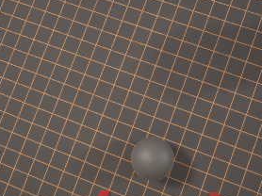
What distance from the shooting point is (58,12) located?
23.7 centimetres

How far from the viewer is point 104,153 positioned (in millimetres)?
209

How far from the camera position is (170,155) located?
0.171 meters

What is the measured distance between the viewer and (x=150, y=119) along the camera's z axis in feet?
0.684

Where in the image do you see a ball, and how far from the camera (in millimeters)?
(152, 158), 164 millimeters

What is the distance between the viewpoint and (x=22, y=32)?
0.239 metres

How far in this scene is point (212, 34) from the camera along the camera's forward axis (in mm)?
213

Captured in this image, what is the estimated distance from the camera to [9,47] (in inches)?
9.40

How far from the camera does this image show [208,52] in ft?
0.691
